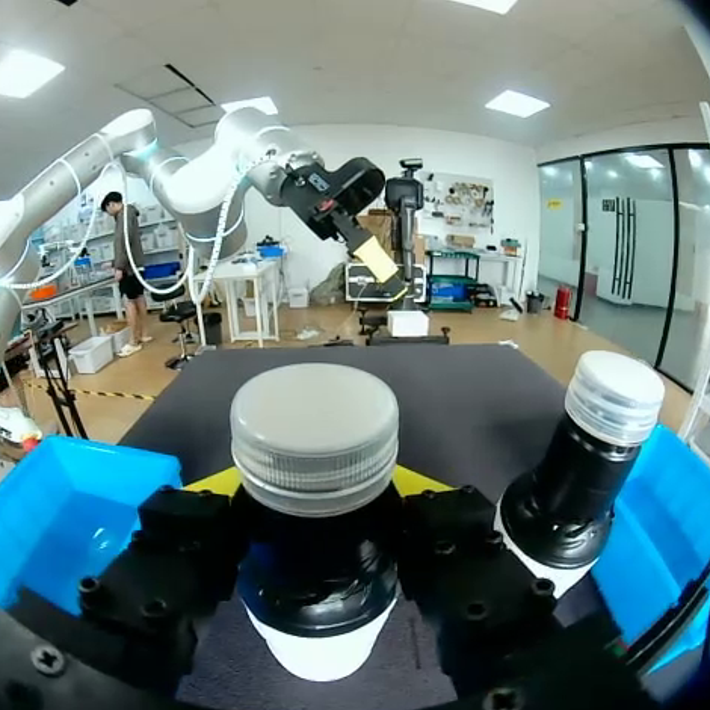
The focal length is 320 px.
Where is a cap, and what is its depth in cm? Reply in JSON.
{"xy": [313, 425], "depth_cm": 7.7}
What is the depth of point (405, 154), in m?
3.715
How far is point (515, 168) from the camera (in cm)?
367.8
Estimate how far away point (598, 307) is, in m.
2.932
